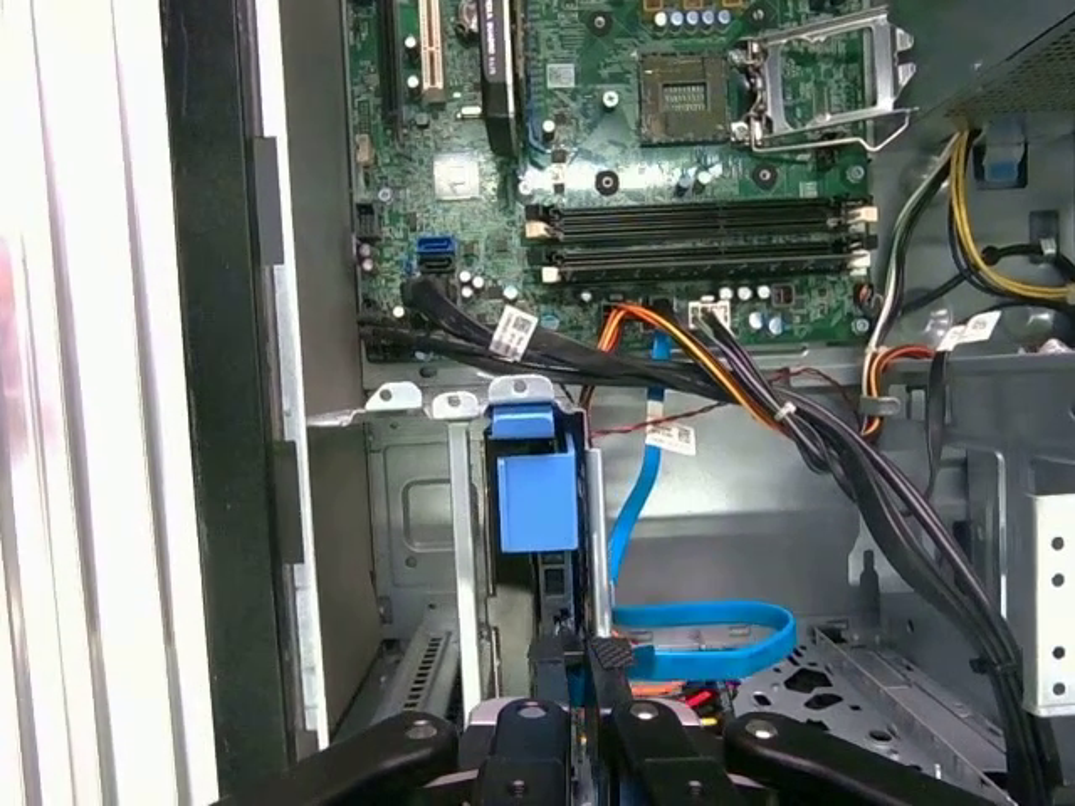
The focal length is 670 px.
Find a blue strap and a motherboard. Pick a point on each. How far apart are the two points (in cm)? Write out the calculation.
Blue strap: pixel (655, 664), depth ~ 16.5 cm
Motherboard: pixel (555, 158), depth ~ 31.7 cm
Gap in the image plane ~ 18.5 cm
Depth gap = 31.7 - 16.5 = 15.2 cm
Distance = sqrt(gap in the image plane**2 + depth gap**2) = sqrt(18.5**2 + 15.2**2) = 23.9 cm
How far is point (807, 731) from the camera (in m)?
0.108
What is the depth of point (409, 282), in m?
0.282
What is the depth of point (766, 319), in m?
0.319
